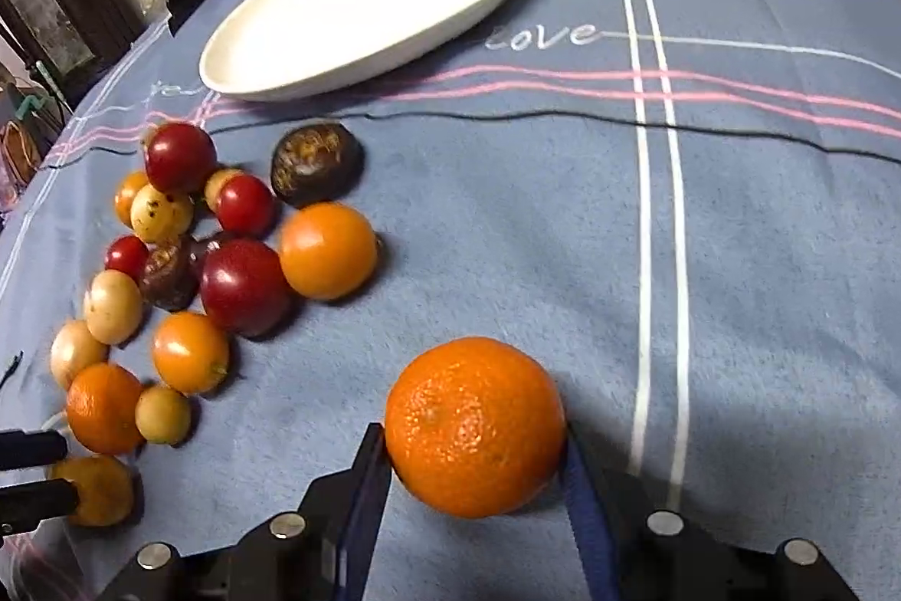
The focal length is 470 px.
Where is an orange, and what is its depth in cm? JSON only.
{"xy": [473, 425], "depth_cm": 9.9}
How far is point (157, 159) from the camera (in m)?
0.197
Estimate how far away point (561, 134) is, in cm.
19.2
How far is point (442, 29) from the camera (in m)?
0.215
